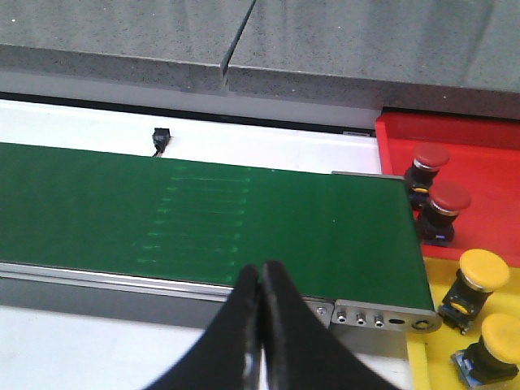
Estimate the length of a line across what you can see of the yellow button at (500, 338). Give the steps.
Real span ≈ 3.4 cm
Edge pixels: (500, 314), (500, 361)
Span in the image = 361 - 314 = 47 px
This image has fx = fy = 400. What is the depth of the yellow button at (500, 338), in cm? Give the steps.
Depth = focal length * real span / span in the image = 400 * 3.4 / 47 = 28.9 cm
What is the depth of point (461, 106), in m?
0.523
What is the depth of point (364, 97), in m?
0.534
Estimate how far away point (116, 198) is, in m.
0.384
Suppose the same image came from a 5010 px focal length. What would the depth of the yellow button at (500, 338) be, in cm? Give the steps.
Depth = focal length * real span / span in the image = 5010 * 3.4 / 47 = 362.4 cm
